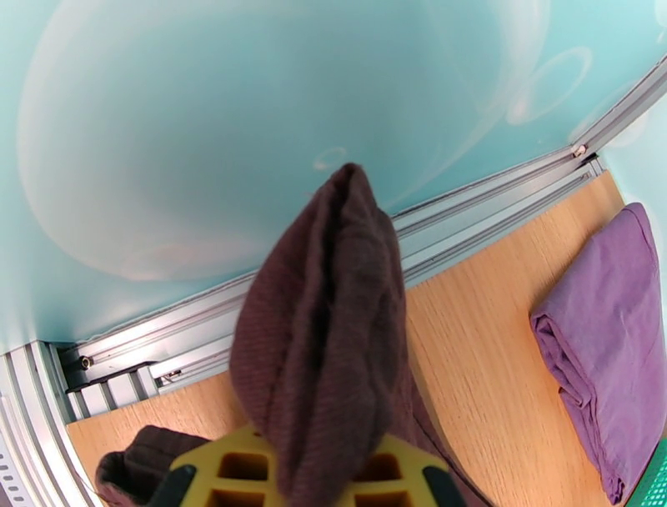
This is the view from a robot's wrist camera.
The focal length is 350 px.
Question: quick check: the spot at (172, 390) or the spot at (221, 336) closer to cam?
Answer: The spot at (172, 390).

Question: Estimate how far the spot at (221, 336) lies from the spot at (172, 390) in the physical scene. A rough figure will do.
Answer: 6 centimeters.

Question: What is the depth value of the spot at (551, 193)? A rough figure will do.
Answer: 33 centimeters.

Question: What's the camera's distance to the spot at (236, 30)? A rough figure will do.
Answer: 8 centimeters.

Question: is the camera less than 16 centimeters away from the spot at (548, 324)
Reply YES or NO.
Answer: NO.

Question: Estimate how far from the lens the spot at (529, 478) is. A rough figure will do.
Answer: 22 centimeters.

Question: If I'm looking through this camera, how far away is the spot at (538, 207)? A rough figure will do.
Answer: 31 centimeters.

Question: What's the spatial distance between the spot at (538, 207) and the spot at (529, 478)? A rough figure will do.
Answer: 28 centimeters.

